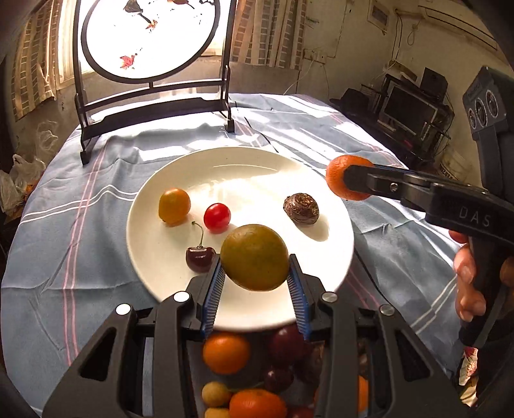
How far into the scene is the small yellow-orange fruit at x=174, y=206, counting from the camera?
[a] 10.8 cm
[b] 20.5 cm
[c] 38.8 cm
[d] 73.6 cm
b

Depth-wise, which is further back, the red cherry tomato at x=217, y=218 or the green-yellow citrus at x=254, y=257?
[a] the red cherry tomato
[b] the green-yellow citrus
a

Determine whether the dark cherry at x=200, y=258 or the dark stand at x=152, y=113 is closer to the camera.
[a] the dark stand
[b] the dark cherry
b

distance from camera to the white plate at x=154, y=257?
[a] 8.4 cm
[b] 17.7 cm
b

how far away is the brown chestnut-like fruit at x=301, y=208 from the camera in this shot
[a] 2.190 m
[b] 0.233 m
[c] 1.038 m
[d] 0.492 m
b

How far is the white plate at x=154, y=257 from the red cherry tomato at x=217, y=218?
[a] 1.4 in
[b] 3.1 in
b

